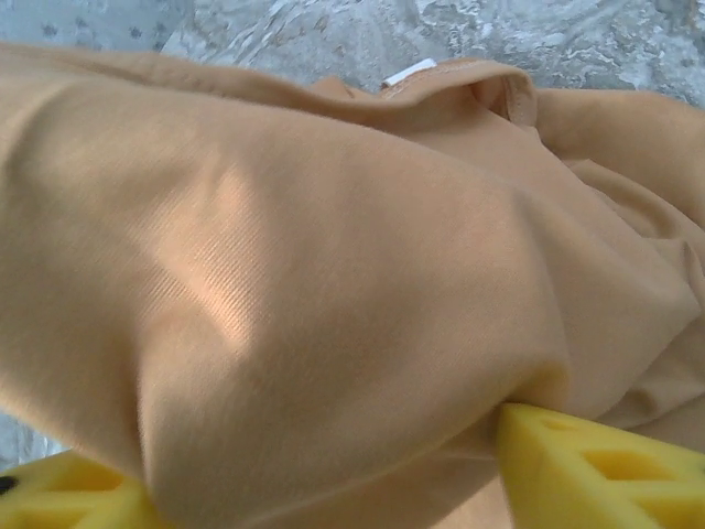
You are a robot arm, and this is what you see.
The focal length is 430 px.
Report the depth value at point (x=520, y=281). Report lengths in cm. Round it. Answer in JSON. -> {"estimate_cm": 8}
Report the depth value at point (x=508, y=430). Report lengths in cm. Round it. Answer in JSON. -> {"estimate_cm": 8}
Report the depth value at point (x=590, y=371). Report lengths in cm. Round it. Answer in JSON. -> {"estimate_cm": 10}
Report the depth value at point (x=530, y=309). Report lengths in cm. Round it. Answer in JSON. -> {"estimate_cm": 8}
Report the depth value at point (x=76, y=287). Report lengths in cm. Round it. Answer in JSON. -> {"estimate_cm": 6}
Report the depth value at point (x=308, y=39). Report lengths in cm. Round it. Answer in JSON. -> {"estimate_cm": 33}
